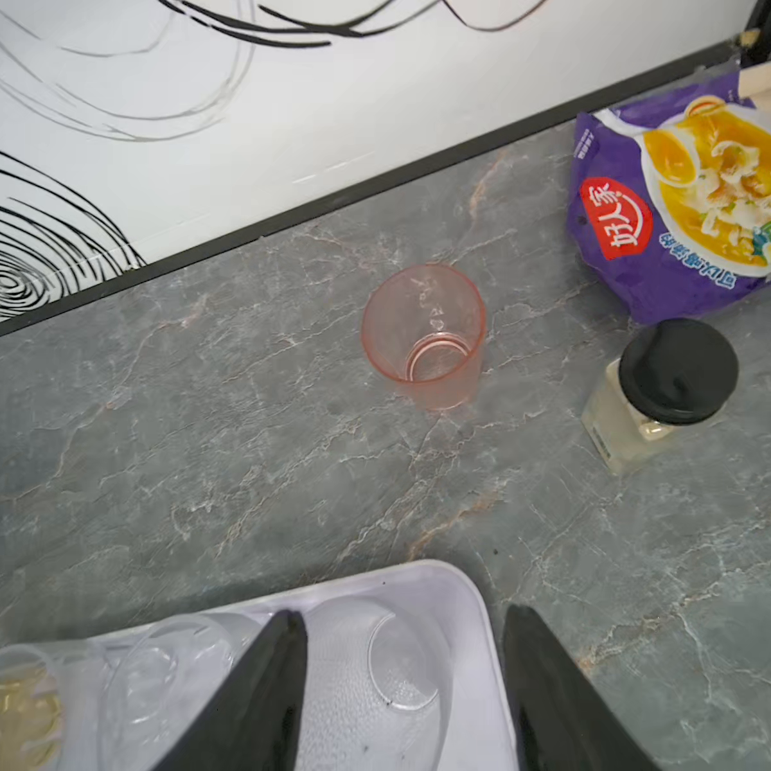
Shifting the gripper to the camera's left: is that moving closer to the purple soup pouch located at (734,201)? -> no
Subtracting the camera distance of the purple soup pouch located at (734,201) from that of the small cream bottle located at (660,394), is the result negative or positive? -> negative
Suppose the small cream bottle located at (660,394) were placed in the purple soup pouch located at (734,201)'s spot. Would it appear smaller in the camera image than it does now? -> yes
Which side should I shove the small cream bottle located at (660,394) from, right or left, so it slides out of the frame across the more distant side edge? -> right
